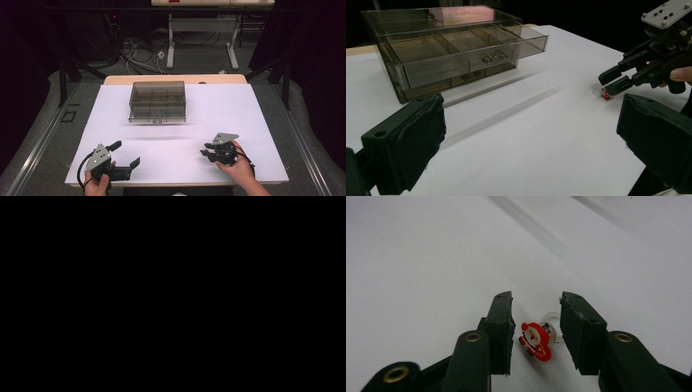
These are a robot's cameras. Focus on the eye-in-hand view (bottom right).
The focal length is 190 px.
Pixel column 602, row 286 is at a depth of 14.5 cm.
A string stretched from pixel column 475, row 384 to pixel column 432, row 321 would measure 9.9 cm.
The distance separating pixel column 372, row 338 and pixel column 602, row 286 is roughly 16.8 cm.
As far as I can tell, pixel column 360, row 213 is 19.3 cm from the camera.
